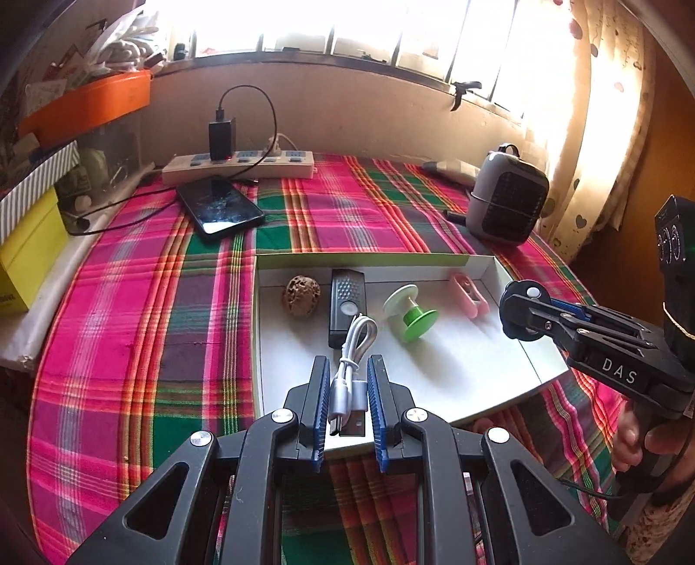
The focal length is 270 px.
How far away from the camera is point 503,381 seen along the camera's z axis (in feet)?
0.628

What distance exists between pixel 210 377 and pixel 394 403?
134 mm

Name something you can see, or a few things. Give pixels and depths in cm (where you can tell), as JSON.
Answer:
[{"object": "pink clip", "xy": [469, 296], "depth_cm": 24.4}, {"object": "coiled white cable", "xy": [352, 370]}, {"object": "brown nut", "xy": [301, 296], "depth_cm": 19.0}, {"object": "tray", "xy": [478, 261], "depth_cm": 25.7}, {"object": "green-and-white spool", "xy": [409, 314], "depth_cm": 19.6}, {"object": "black stick", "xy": [346, 304], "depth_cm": 19.2}]

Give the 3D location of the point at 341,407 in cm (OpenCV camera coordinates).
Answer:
(-0.2, 4.4, 10.0)

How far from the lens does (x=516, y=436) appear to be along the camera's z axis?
159 millimetres

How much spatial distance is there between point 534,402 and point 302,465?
0.219 meters

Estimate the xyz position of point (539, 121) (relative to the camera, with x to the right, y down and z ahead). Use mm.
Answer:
(434, -395, 389)

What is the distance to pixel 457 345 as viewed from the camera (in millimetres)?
211

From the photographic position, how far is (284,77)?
38.4 centimetres

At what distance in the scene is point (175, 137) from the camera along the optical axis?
39.2 centimetres

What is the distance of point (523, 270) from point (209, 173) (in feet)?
1.612

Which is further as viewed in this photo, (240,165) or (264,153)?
(264,153)

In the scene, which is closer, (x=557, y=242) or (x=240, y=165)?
(x=240, y=165)

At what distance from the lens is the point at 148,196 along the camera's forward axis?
12.12 inches

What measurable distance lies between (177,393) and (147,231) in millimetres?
216

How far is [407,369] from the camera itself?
0.189 m

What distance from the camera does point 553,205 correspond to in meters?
0.422

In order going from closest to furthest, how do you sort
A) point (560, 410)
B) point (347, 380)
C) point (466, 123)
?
point (347, 380) < point (560, 410) < point (466, 123)
